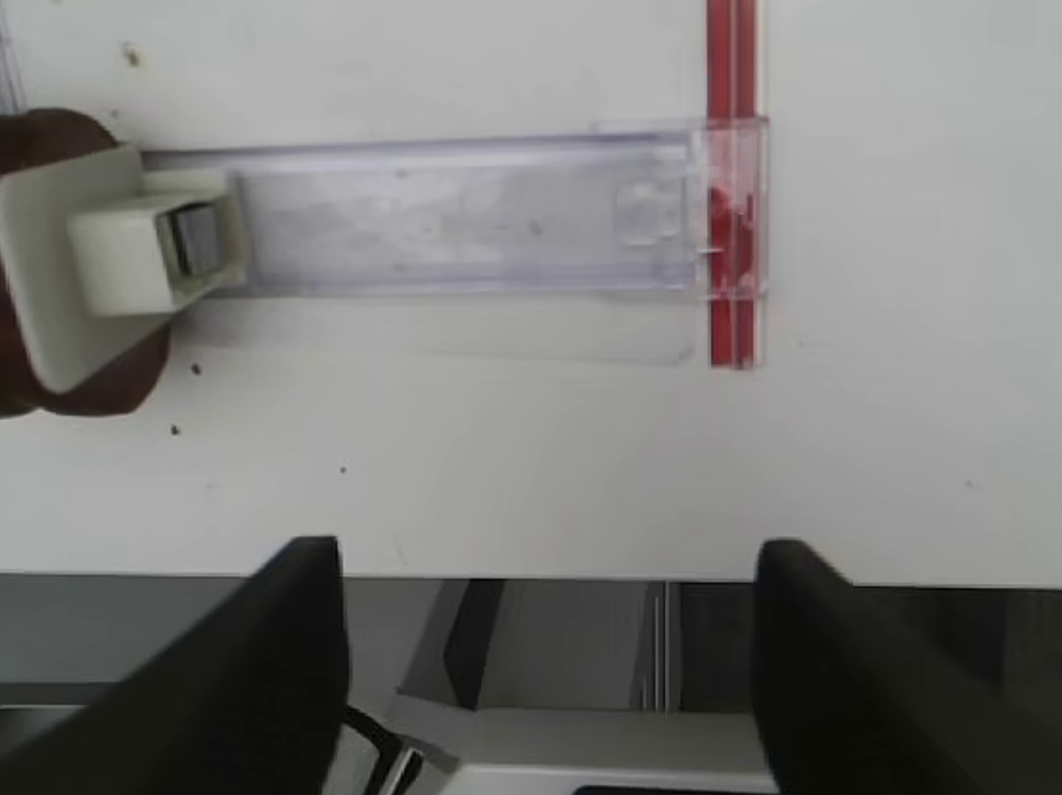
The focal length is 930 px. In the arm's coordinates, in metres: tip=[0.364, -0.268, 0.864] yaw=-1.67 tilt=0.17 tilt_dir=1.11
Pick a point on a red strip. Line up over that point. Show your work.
Red strip: pixel (735, 267)
Spot straight below the gripper: (617, 357)
Error right in the image ≈ 0.026 m
Error up in the image ≈ 0.023 m
Image right, in the arm's axes = (cos(yaw), sin(yaw)) = (cos(-1.67), sin(-1.67)) = (-0.099, -0.995)
Image up, in the arm's axes = (-sin(yaw), cos(yaw)) = (0.995, -0.099)
Move = error right · image right + error up · image up = 0.026 · (-0.099, -0.995) + 0.023 · (0.995, -0.099) = (0.020, -0.028) m
Target = tip + move = (0.364, -0.268) + (0.020, -0.028) = (0.384, -0.296) m
Distance to move = √(0.020² + (-0.028)²) = 0.034 m
Lined up before the move (within 0.02 m)? 0.034 ≥ 0.02, so no
